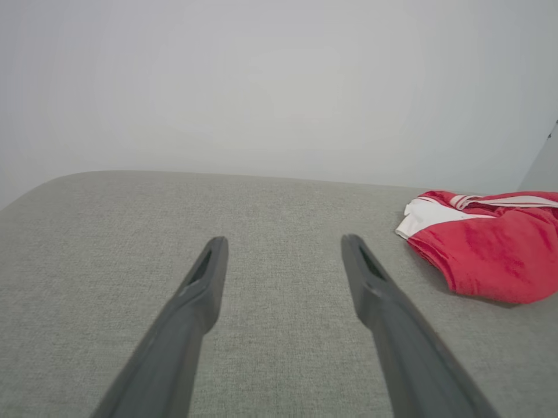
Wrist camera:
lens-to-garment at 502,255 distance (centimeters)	26.6
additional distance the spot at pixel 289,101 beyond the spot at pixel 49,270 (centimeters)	29.0
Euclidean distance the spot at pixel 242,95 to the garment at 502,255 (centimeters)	48.0
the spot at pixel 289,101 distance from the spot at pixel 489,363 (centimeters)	49.8
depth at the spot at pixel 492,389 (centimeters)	20.0
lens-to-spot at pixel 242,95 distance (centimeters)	54.8
